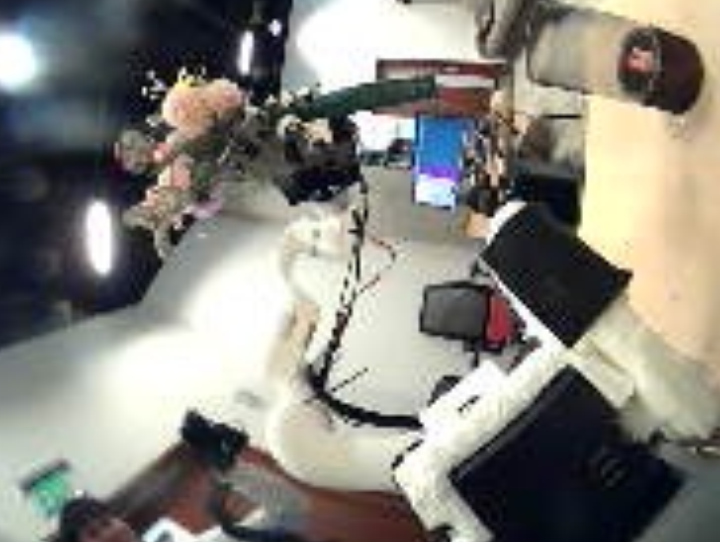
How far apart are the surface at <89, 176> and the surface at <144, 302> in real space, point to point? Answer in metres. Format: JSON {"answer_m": 1.35}
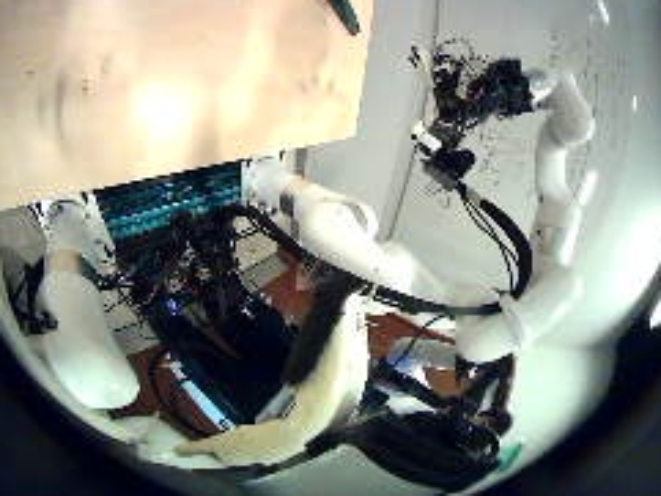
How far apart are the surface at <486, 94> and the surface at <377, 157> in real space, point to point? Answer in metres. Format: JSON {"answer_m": 1.01}
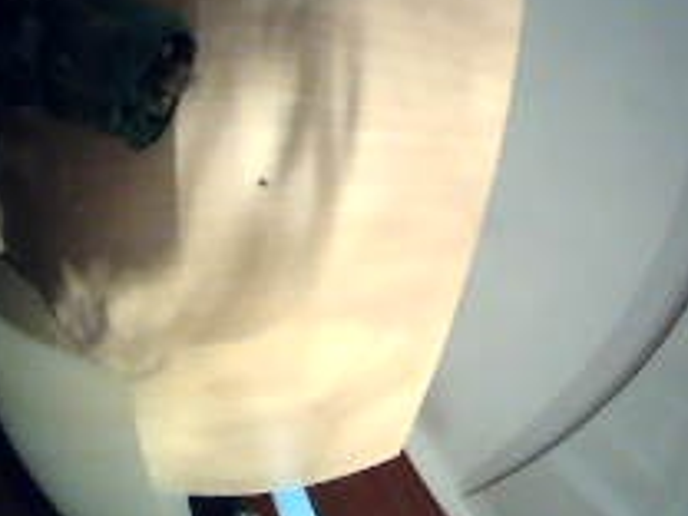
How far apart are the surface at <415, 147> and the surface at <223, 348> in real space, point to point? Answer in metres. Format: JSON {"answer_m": 0.10}
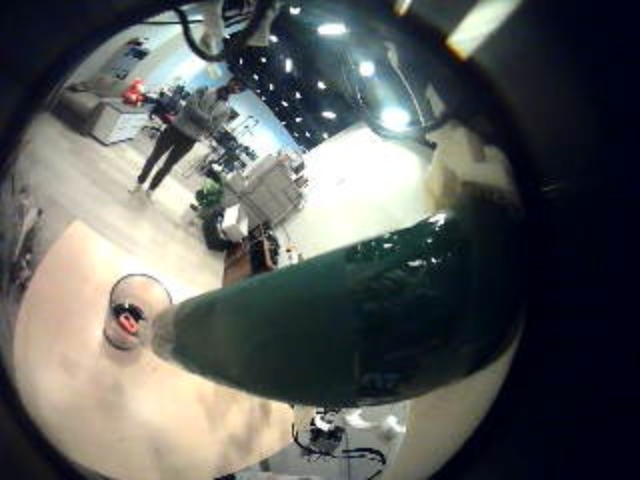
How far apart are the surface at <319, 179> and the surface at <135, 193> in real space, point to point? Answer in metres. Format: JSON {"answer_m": 2.64}
